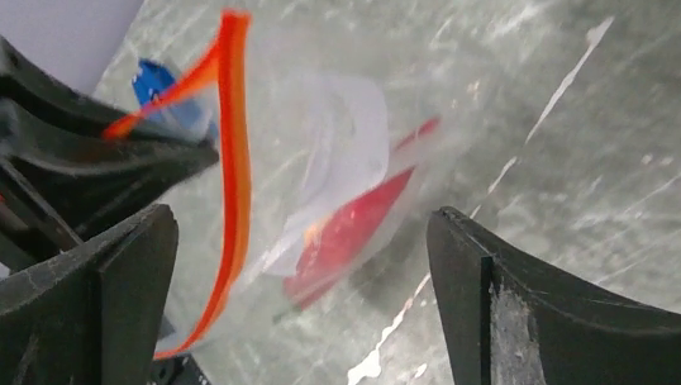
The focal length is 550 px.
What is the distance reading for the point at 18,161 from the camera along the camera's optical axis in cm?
19.0

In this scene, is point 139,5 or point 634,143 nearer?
point 634,143

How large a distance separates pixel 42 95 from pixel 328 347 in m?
0.307

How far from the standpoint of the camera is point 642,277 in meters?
0.337

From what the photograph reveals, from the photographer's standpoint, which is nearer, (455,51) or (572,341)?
(572,341)

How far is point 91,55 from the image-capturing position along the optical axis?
683 mm

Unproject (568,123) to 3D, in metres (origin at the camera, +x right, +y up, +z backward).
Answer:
(0.153, 0.047, -0.371)

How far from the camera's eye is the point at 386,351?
0.420 meters

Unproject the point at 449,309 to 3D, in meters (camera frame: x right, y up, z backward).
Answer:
(0.024, -0.026, -0.125)

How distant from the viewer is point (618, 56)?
0.361m

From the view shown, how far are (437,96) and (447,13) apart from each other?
0.069m

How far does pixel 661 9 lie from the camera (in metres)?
0.350

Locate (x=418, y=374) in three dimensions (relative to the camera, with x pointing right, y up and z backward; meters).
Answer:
(0.055, -0.128, -0.404)

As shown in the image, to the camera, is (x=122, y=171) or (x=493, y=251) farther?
(x=122, y=171)

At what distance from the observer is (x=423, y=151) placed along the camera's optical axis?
1.400 feet

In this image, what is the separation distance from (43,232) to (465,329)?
0.606 feet

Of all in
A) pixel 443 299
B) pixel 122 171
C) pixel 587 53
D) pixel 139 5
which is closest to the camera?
pixel 443 299

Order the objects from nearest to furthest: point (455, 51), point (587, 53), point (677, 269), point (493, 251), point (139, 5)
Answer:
point (493, 251) < point (677, 269) < point (587, 53) < point (455, 51) < point (139, 5)

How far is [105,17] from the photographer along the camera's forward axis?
0.665m

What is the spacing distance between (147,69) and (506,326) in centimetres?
57.9

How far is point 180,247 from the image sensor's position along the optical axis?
1.832 feet

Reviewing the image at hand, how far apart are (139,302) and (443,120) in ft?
1.100

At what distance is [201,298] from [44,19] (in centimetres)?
38.3
